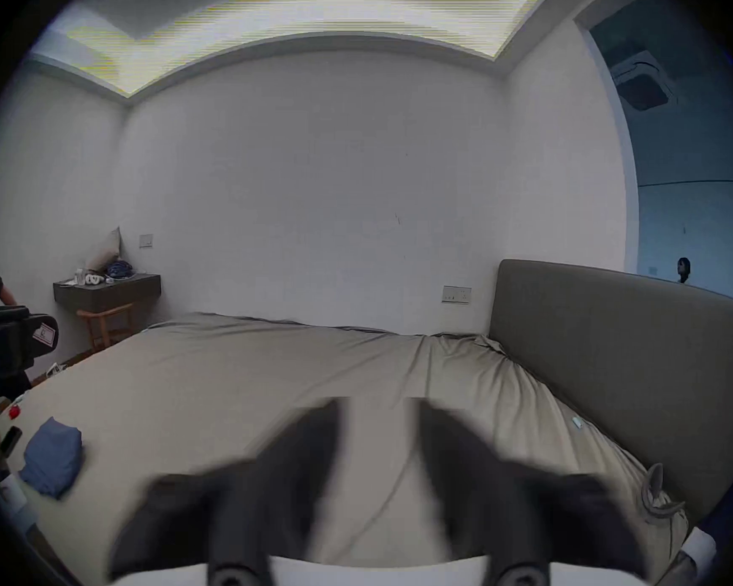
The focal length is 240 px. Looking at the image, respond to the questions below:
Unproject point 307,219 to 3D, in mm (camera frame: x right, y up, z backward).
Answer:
(-333, 413, -1283)

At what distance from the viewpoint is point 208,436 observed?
0.436 metres

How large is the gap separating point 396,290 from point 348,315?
308mm

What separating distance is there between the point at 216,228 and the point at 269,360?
0.950 m

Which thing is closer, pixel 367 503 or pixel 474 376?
pixel 367 503

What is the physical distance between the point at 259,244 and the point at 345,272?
1.759ft

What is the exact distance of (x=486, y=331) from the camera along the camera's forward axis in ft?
4.545

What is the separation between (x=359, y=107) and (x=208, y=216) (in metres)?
1.135

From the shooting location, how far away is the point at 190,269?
1.328 m

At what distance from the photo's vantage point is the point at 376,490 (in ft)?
1.215

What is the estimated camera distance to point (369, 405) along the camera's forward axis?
2.196ft

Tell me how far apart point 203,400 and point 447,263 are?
130.7 cm

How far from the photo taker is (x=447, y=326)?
138.4 cm

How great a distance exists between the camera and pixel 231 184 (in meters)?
1.239

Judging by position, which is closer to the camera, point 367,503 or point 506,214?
point 367,503

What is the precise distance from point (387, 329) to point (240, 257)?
38.76 inches

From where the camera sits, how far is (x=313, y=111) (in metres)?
1.159

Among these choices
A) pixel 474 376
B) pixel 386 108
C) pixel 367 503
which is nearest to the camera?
pixel 367 503

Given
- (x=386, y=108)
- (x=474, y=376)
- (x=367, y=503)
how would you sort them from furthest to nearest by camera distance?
(x=386, y=108), (x=474, y=376), (x=367, y=503)

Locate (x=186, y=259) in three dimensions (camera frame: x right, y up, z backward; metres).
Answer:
(-1.202, 0.235, -1.316)

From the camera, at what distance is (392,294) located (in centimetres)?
135.4

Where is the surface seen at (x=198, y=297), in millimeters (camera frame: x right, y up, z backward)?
(-1125, -21, -1360)

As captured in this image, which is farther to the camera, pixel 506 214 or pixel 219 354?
pixel 506 214
